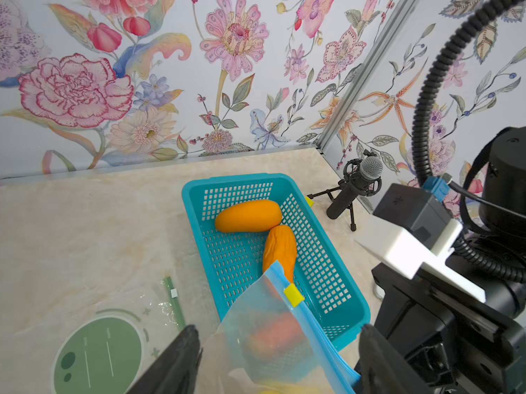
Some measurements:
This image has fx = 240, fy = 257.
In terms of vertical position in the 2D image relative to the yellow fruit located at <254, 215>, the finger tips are further down.
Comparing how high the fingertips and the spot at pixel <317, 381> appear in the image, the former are higher.
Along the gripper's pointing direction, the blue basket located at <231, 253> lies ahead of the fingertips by 34.3 centimeters.
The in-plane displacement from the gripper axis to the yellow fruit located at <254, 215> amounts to 5.5 centimeters left and 15.8 centimeters down.
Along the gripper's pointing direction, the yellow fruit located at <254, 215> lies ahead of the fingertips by 37.7 centimeters.
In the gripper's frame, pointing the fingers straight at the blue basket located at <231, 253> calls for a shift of 10.5 centimeters left and 22.5 centimeters down.
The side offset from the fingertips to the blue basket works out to 10.5 centimeters left.
